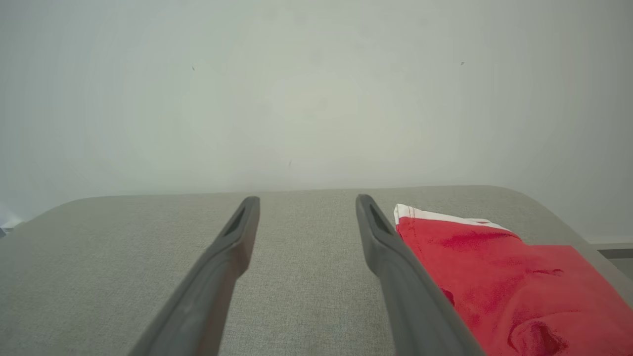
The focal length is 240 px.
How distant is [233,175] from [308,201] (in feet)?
1.005

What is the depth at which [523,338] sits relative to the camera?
0.167m

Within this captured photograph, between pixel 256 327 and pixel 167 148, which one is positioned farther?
pixel 167 148

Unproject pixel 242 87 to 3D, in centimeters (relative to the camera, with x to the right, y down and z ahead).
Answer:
(-17.3, -25.2, 55.4)

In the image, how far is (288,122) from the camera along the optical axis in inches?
22.92

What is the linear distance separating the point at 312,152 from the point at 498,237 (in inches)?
17.49

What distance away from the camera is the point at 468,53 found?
478 millimetres

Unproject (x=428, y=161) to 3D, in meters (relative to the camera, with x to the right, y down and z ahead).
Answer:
(0.271, -0.086, 0.591)

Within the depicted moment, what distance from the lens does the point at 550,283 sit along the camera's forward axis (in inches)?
7.94

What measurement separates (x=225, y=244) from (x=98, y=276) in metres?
0.371

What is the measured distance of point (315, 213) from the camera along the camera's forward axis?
1.364ft

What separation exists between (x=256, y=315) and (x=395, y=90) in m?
0.507

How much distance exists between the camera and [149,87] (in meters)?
0.573

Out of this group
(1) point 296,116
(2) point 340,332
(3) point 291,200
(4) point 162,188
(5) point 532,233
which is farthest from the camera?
(4) point 162,188

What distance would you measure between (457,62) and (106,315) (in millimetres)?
710

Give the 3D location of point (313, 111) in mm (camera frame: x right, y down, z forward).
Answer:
(-10, -200, 564)

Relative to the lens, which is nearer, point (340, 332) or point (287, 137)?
point (340, 332)

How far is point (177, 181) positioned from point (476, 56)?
0.793 metres

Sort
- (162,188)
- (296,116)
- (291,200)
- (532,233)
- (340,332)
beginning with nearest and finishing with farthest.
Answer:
(340,332) → (532,233) → (291,200) → (296,116) → (162,188)

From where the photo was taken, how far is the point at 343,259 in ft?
1.024

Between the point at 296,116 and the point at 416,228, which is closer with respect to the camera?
the point at 416,228

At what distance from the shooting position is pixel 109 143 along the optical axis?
2.125ft

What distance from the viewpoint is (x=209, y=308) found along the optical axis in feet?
0.203
